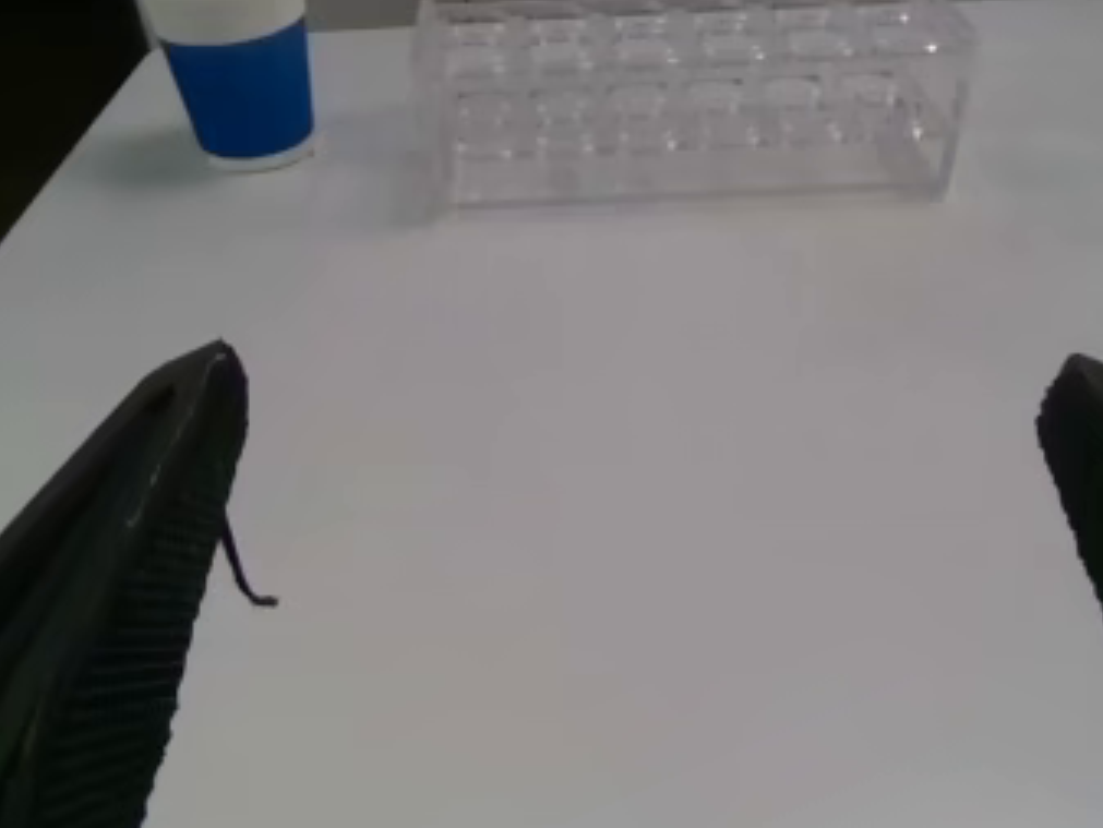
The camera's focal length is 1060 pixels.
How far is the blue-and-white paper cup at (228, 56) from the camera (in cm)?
48.9
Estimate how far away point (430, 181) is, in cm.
51.3
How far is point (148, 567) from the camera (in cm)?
9.0
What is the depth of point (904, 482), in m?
0.345
